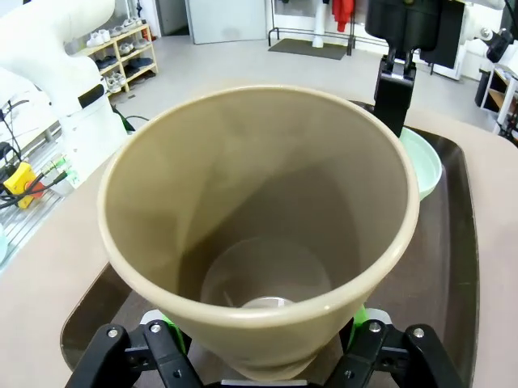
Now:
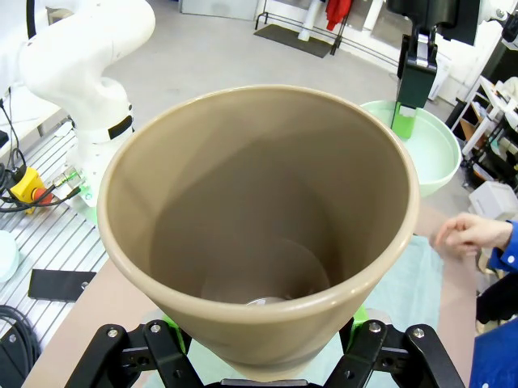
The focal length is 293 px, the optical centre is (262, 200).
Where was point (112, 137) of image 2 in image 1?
[83, 106]
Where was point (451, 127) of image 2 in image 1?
[480, 101]
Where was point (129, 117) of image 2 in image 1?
[100, 86]
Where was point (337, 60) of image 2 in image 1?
[354, 59]
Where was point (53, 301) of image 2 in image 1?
hidden
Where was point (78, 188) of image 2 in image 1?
[64, 173]
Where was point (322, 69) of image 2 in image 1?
[340, 71]
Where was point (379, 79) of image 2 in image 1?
hidden
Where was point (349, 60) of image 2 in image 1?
[367, 57]
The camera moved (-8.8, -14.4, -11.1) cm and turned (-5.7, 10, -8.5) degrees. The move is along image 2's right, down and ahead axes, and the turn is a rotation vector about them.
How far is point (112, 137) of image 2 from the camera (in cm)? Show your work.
Match in image 1: (83, 106)
Lens distortion: too large to triangulate
Estimated depth ~ 46.4 cm
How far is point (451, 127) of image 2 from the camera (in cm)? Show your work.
Match in image 1: (480, 101)
Lens distortion: too large to triangulate
Estimated depth ~ 257.8 cm
